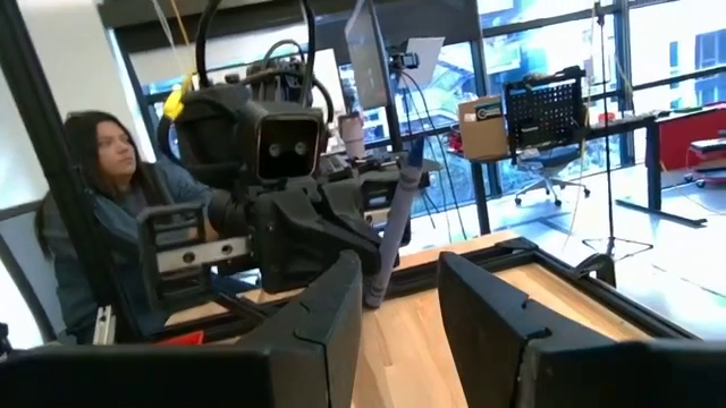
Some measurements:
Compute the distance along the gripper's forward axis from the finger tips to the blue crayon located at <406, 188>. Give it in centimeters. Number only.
5.4
